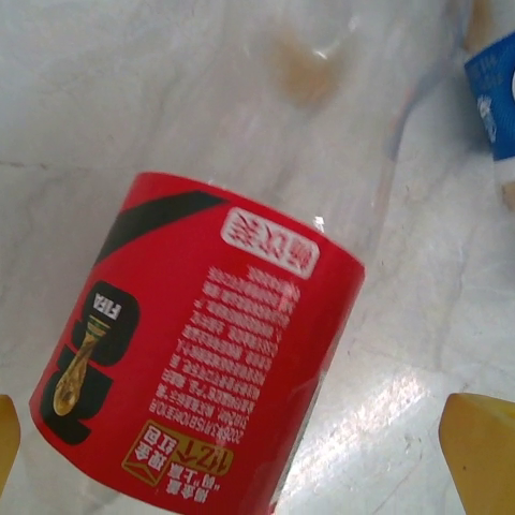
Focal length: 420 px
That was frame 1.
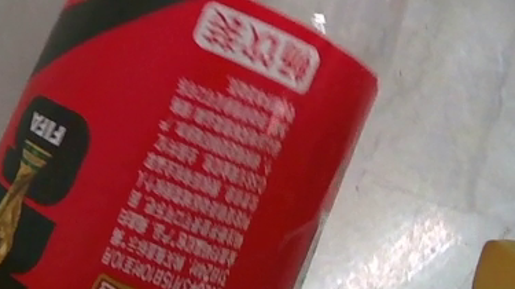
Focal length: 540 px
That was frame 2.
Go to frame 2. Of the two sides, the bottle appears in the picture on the left.
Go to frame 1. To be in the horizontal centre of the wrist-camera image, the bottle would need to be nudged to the right.
